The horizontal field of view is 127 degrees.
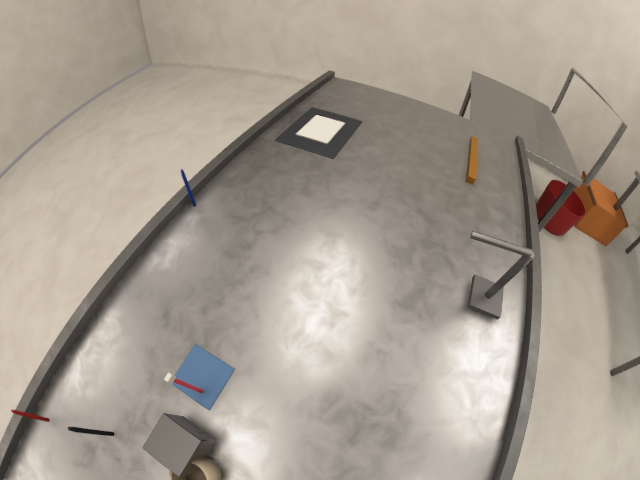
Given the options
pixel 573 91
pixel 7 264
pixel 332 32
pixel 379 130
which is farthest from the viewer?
pixel 332 32

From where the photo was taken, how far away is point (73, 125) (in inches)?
106.09

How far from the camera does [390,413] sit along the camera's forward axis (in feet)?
1.528

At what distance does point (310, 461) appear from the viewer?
16.06 inches

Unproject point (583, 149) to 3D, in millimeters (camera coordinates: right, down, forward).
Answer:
(2797, -961, 2050)

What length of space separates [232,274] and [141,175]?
2028 millimetres

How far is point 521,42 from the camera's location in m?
1.732

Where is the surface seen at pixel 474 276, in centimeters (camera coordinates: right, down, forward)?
(37.5, 8.9, 62.8)

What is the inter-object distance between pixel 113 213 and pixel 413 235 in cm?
212.4

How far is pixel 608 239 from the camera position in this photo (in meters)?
1.816

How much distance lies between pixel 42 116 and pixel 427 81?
5.125 m

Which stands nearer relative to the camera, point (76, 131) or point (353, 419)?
point (353, 419)

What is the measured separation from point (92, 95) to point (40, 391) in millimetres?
4884

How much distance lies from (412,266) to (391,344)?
0.666ft

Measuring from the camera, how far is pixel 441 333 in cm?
56.5

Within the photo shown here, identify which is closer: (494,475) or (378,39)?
(494,475)

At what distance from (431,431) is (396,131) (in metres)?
0.973

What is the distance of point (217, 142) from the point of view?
7.639ft

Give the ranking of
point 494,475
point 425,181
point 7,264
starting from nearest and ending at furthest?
point 494,475, point 425,181, point 7,264

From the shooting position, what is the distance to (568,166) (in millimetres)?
1105

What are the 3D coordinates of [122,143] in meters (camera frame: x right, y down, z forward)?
(-2.015, -0.985, 2.355)

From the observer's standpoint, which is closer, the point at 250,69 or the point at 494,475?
the point at 494,475

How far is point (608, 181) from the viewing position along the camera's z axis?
2.057 m
